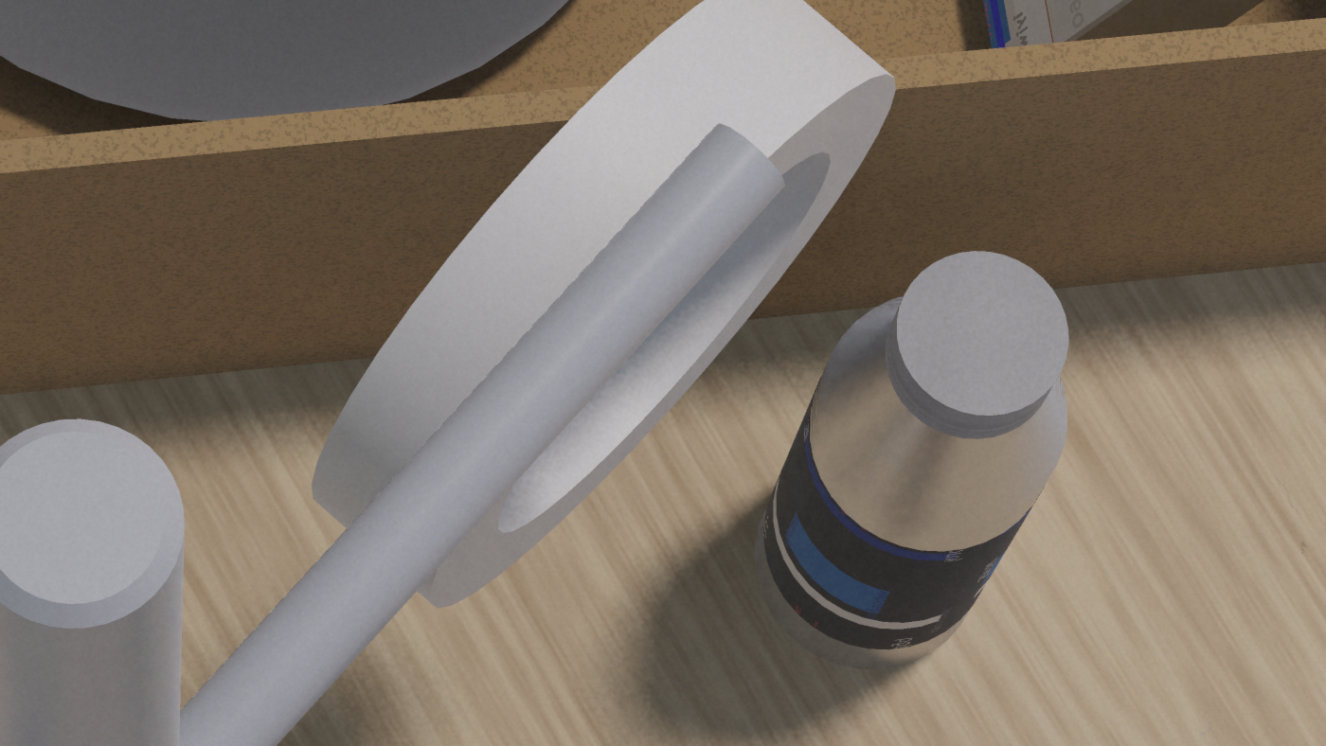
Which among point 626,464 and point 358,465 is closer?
point 358,465

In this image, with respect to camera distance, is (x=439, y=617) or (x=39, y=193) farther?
(x=439, y=617)

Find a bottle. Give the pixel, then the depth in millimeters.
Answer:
[916,462], 820 millimeters

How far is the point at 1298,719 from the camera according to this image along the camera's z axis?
928 millimetres

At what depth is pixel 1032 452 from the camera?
2.709 ft

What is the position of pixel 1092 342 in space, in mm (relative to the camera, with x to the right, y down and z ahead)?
(88, -6, 950)

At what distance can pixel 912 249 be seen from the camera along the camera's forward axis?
91.7cm

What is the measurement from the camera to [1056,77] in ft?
2.750

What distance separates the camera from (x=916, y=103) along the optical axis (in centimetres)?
84.1

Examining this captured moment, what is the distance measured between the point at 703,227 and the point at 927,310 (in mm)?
164

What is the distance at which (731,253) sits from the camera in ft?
2.435

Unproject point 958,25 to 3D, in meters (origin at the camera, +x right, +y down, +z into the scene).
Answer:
(0.061, -0.072, 0.966)

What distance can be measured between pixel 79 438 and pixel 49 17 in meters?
0.468

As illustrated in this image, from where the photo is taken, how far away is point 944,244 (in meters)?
0.917

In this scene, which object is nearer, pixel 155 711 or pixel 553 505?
pixel 155 711

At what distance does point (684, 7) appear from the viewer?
0.961 meters

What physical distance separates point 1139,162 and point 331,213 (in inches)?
6.14

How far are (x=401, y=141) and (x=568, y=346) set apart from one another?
19.1 cm
